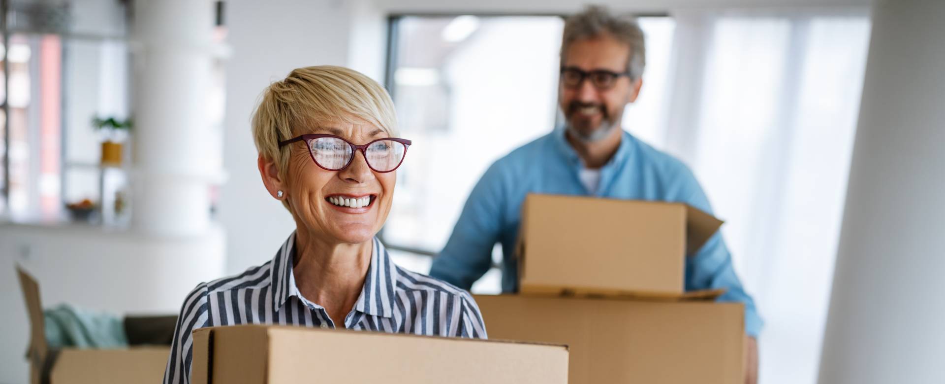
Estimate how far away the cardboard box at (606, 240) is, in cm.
123.4
